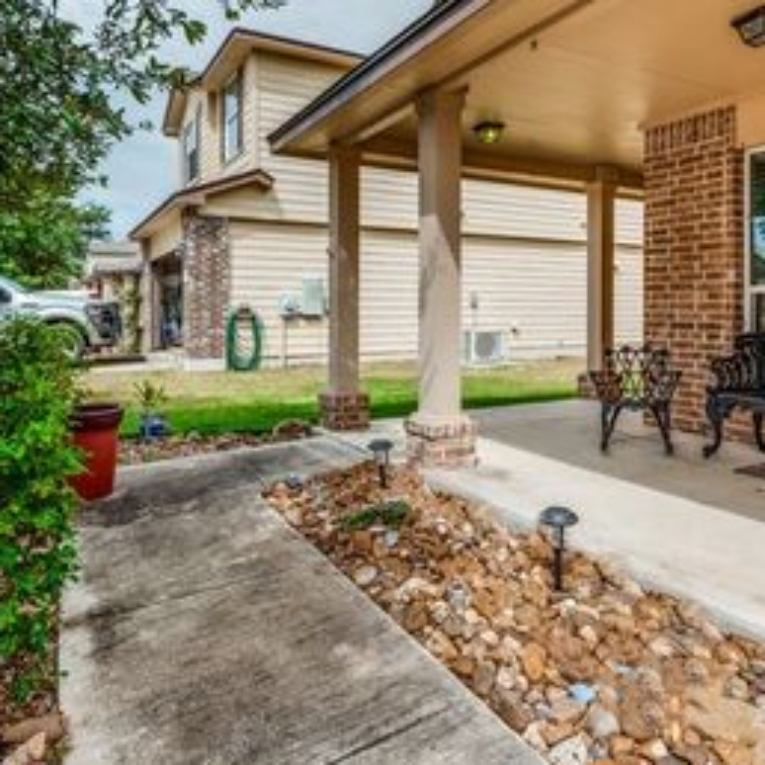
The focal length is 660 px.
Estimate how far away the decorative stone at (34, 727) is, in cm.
197.1
